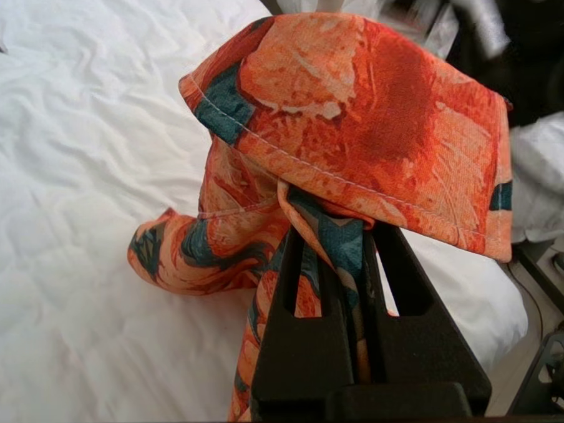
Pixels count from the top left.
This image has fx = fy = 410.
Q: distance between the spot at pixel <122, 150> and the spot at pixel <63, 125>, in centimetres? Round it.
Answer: around 8 cm
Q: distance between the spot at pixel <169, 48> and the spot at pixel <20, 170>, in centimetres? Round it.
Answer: around 29 cm
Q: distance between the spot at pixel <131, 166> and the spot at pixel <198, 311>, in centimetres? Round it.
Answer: around 21 cm
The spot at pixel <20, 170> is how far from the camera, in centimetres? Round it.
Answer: around 51 cm
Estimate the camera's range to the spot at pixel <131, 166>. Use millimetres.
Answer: around 549 mm
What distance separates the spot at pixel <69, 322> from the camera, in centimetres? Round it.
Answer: around 45 cm
